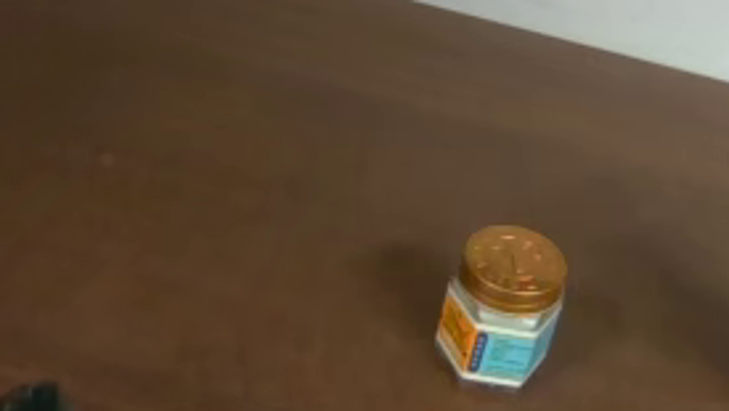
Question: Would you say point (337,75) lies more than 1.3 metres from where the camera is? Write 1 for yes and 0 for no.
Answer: 0

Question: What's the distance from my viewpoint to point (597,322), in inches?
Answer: Approximately 14.4 inches.

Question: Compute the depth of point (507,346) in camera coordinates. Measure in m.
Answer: Approximately 0.312 metres.

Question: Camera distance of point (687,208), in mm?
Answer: Approximately 446 millimetres.

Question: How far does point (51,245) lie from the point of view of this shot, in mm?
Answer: Approximately 371 millimetres.

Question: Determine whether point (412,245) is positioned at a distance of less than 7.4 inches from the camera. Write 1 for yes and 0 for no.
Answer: 0

